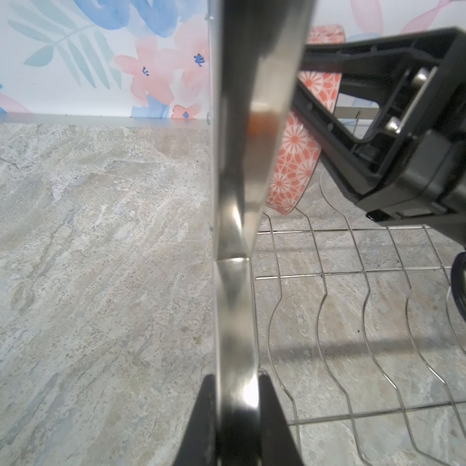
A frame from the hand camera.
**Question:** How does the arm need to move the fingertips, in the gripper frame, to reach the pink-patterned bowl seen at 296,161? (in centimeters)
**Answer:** The pink-patterned bowl seen at 296,161 is 3.1 centimetres to the right, 5.8 centimetres up and 8.7 centimetres forward.

